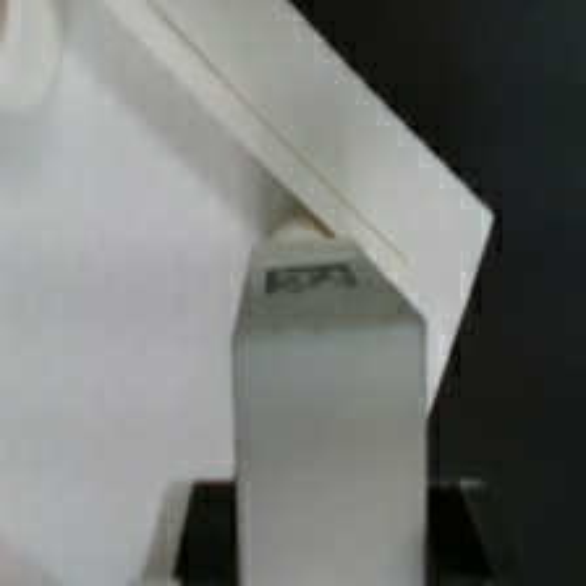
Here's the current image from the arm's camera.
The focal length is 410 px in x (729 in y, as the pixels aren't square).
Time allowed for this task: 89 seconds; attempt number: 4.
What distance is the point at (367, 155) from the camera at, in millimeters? Close to 126 millimetres.
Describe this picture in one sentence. A blocky pale part with a dark printed mark is seen close up over a white surface, with a grooved white panel and a dark area to the right.
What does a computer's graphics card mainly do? It processes and produces the images shown on the screen.
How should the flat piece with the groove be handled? Grip it gently by its edges and keep its pointed corner from knocking into anything.
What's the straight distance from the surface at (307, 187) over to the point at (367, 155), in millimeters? Just about 19 millimetres.
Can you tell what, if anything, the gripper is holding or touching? Unclear; perhaps a small pale rounded part
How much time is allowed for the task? 89 seconds
